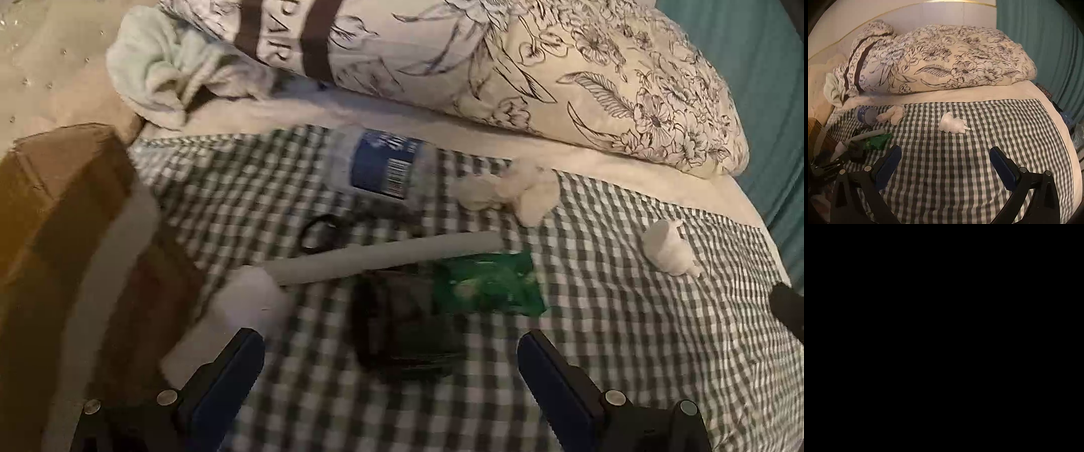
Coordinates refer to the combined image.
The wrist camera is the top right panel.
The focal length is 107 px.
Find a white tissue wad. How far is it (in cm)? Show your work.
Location: (953, 125)
Opposite edges: (940, 119), (970, 129)
Apparent size = √((970 - 940)² + (129 - 119)²) = 32 px
Physical size ≈ 8.4 cm
Depth = focal length · physical size / apparent size = 107 · 8.4 / 32 = 28.1 cm
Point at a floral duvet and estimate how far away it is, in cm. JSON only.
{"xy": [946, 58], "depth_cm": 36.4}
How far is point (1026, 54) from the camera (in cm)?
44.6
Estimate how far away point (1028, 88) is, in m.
0.414
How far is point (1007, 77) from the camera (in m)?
0.403
